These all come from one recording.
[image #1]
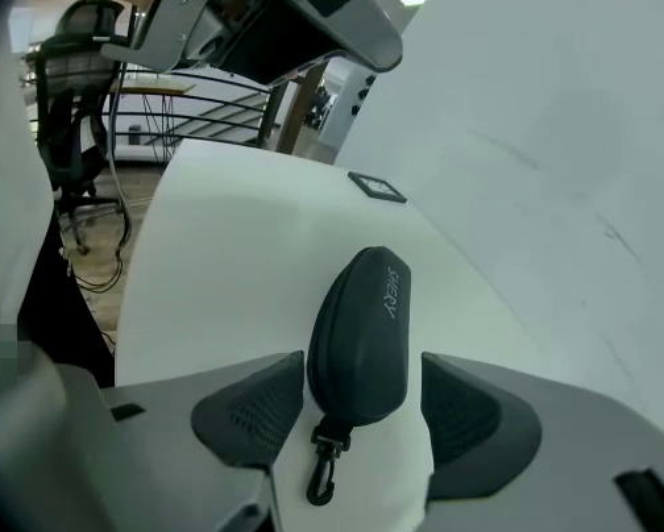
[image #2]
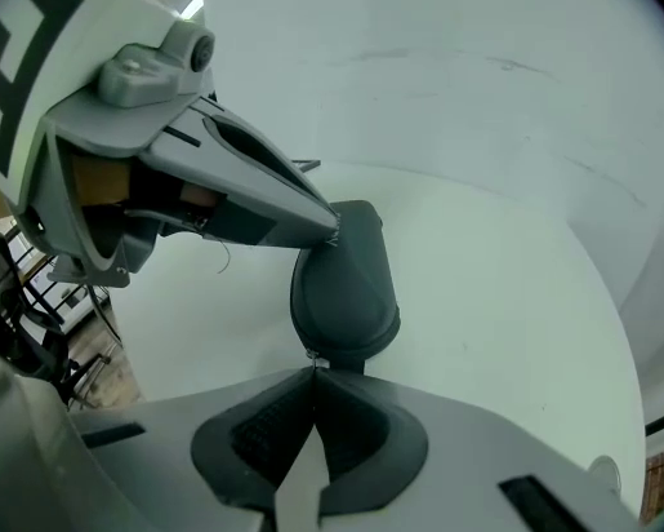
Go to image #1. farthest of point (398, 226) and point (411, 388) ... point (398, 226)
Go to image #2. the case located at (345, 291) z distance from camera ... 107 mm
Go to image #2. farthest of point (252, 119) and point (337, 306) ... point (252, 119)
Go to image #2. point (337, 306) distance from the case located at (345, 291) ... 10 mm
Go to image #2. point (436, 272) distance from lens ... 185 mm
